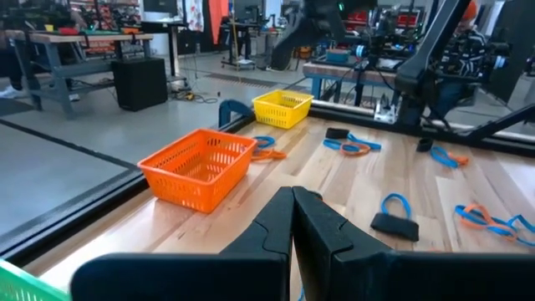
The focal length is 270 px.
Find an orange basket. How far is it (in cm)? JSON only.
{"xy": [194, 170], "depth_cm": 45.2}
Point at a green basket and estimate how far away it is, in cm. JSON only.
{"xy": [21, 287], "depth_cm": 19.7}
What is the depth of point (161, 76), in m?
3.541
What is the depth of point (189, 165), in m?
0.446
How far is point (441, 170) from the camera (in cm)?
50.9
